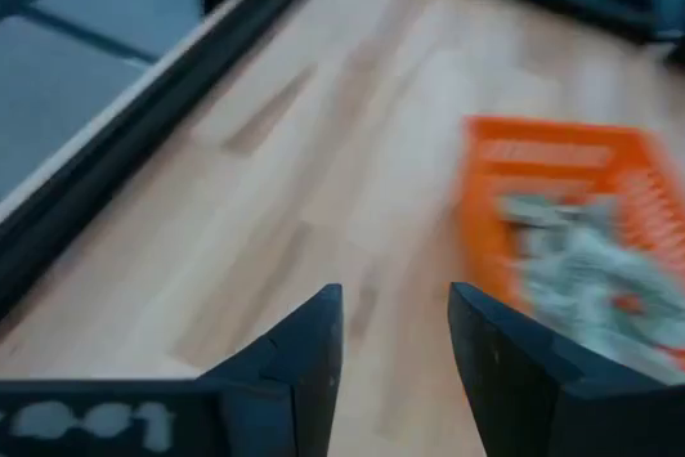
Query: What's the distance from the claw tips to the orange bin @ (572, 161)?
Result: 7.5 inches
